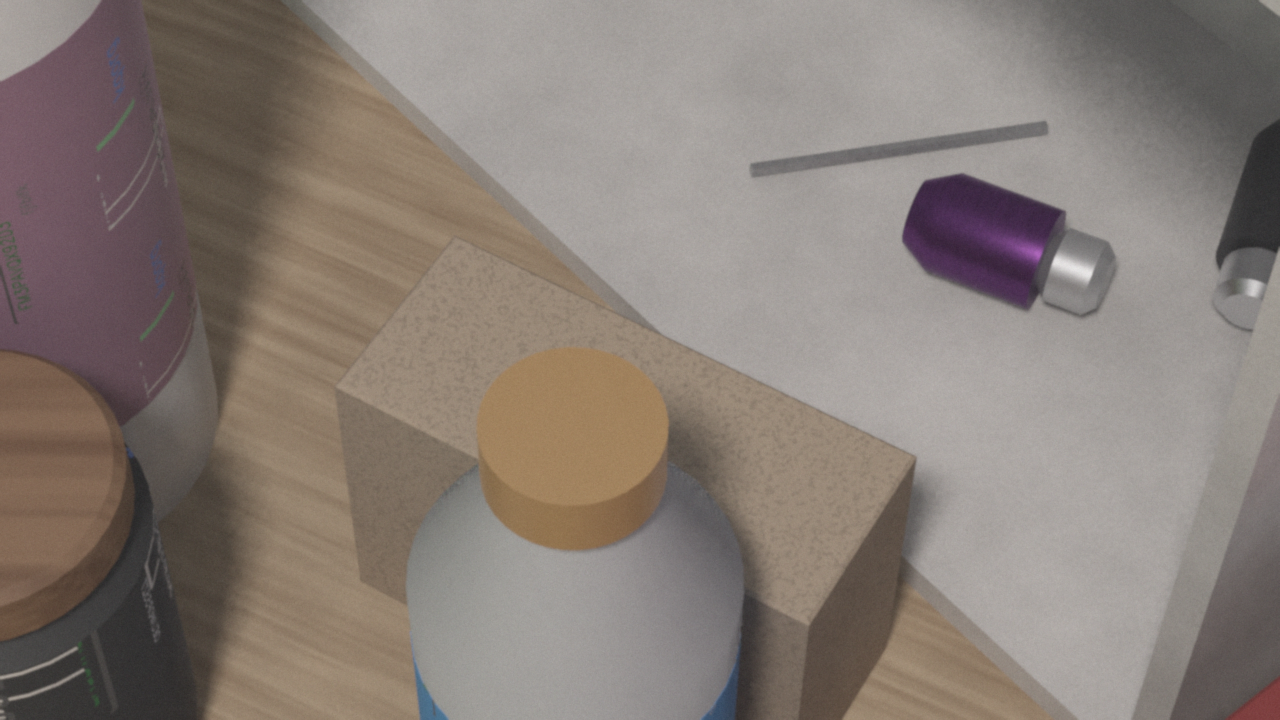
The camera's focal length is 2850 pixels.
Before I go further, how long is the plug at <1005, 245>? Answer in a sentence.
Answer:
The estimated length of the plug at <1005, 245> is 4.6 centimeters.
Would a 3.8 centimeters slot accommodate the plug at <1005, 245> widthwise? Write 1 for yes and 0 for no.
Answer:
1
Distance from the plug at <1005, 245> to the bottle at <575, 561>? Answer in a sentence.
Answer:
Measured point to point, the bottle at <575, 561> and the plug at <1005, 245> are 20.0 centimeters apart.
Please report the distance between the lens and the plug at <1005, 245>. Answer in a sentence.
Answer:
Relative to the camera, the plug at <1005, 245> sits at a depth of 62.1 centimeters.
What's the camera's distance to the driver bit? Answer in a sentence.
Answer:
The driver bit sits 66.0 centimeters from the camera.
